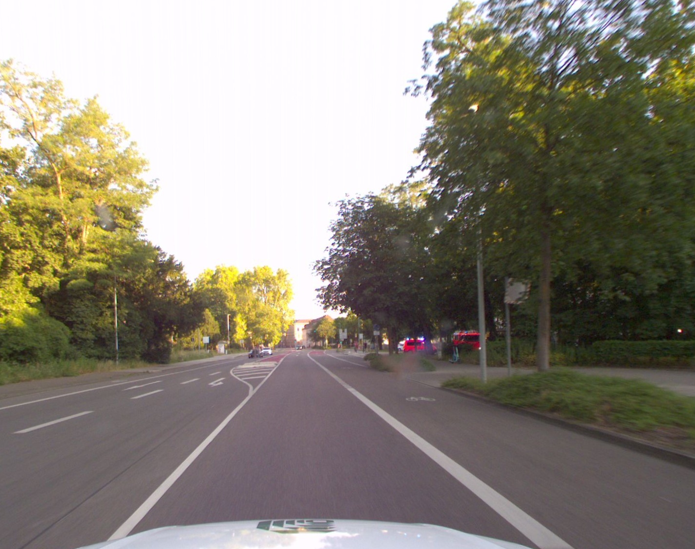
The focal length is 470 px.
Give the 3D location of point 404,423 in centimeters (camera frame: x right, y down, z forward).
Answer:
(103, 280, 883)

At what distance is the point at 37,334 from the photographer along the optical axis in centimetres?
2548

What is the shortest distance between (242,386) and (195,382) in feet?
15.5

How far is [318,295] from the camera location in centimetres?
3209

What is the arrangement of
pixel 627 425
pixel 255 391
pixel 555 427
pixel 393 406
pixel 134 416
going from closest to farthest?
pixel 627 425, pixel 555 427, pixel 134 416, pixel 393 406, pixel 255 391

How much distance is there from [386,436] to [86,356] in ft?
104

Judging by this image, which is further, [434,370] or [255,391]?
[434,370]

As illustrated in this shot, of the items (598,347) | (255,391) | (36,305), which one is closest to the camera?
(255,391)

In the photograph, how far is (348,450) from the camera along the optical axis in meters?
6.49

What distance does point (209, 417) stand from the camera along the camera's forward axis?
948 centimetres

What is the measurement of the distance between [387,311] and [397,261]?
206 inches

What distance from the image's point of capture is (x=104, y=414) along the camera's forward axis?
34.3ft

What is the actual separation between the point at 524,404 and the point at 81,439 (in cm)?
912

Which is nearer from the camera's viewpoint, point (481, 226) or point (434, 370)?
point (481, 226)

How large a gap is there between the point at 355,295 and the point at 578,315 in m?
12.3

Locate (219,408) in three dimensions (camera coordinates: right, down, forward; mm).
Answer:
(-3153, 3215, 10930)

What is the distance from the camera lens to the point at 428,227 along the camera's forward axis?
1393 cm

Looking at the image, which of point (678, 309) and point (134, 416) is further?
point (678, 309)

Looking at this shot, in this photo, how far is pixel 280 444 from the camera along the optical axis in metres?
6.86

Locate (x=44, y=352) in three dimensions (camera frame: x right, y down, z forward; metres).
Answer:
(-17.68, 4.39, 25.14)

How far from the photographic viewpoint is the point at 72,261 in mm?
32945

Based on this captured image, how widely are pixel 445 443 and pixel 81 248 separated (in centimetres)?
3457

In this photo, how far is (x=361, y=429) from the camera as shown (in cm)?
809
